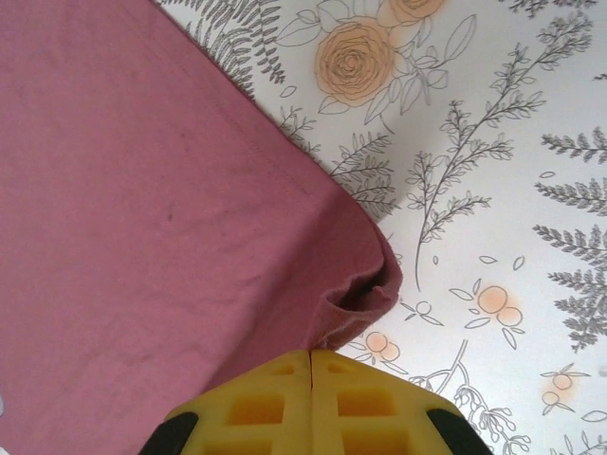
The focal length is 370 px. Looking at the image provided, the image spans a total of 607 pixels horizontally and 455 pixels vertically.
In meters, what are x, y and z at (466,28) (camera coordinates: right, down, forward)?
(0.070, -0.087, 0.161)

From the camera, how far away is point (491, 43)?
158 mm

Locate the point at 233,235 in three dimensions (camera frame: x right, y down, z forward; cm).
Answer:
(-4.1, 0.5, 20.8)

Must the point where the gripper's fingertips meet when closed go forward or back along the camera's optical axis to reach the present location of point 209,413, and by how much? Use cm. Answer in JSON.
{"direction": "back", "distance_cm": 3.0}

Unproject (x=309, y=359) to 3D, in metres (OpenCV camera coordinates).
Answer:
(0.001, 0.030, 0.084)

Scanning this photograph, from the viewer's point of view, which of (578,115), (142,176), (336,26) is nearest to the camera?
(578,115)

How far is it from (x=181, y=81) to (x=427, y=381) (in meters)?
0.209

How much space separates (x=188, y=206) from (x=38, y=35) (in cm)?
17.2

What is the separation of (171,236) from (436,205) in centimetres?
15.3

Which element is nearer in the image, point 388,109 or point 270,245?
point 388,109

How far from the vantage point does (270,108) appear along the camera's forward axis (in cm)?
19.6

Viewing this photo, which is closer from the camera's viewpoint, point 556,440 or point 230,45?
point 556,440

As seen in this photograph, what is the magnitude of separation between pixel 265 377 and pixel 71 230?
0.785ft

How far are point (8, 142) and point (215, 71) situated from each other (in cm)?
18.5

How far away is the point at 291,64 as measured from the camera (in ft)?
0.625

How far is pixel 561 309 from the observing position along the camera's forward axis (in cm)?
15.4

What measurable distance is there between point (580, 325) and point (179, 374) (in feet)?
0.702

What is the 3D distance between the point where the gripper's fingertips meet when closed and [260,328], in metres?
0.117

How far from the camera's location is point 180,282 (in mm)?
224

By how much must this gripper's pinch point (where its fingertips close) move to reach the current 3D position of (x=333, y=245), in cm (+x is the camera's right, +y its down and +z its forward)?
(1.2, -2.6, 9.3)

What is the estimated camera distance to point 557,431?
6.21 inches

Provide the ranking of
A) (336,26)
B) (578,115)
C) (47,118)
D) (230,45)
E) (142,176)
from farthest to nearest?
(47,118) > (142,176) > (230,45) > (336,26) > (578,115)

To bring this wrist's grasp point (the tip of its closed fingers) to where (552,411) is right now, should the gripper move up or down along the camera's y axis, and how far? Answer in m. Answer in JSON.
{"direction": "down", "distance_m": 0.044}

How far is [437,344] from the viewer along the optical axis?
0.173 metres

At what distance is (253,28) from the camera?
0.197 m

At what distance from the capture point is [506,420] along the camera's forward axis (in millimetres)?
164

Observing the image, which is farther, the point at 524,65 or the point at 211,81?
the point at 211,81
